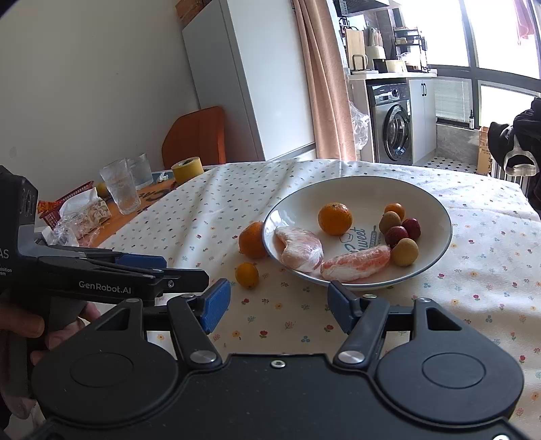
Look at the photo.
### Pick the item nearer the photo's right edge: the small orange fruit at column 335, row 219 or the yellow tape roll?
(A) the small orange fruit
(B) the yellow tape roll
A

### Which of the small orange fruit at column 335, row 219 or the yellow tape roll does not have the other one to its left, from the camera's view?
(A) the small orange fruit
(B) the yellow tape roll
B

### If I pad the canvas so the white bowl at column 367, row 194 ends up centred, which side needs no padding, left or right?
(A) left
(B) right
A

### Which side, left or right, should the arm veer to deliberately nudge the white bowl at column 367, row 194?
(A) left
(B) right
B

